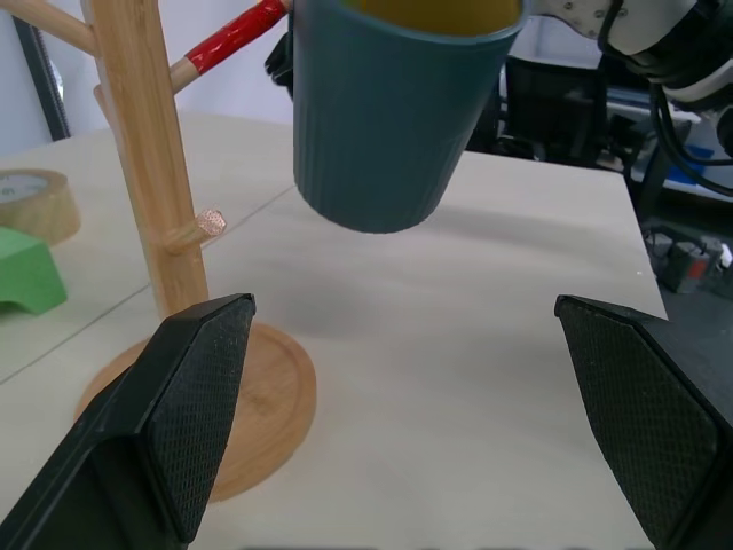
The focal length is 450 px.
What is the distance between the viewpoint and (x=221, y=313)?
8.4cm

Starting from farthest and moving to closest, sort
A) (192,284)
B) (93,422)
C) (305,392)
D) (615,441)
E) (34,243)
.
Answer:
(34,243) → (305,392) → (192,284) → (615,441) → (93,422)

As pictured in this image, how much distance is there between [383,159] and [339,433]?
5.71 inches

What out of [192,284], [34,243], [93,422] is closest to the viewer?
[93,422]

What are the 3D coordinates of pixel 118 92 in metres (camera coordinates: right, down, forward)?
(-0.085, -0.063, 0.152)

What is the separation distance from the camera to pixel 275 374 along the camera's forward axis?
0.264 meters

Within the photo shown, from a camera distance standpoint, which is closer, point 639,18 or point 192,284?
point 192,284

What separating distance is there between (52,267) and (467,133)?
0.984ft

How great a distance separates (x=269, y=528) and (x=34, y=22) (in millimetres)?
210

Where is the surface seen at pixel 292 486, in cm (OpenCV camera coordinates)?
(-3.6, 10.1, 21.6)

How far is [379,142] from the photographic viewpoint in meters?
0.185

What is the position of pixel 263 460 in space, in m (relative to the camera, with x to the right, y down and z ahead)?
(-0.050, 0.090, 0.221)

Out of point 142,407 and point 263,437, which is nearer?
point 142,407

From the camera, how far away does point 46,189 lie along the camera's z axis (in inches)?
15.76

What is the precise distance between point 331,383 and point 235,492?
0.270ft

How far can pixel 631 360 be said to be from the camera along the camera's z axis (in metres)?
0.074

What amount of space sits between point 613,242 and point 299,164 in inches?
14.60

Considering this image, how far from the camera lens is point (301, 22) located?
0.169 m

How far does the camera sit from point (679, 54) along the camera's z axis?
26.7cm

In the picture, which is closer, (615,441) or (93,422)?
(93,422)

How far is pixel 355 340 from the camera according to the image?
0.304 metres

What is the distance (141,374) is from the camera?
65 millimetres

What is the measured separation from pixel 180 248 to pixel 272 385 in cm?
10.5
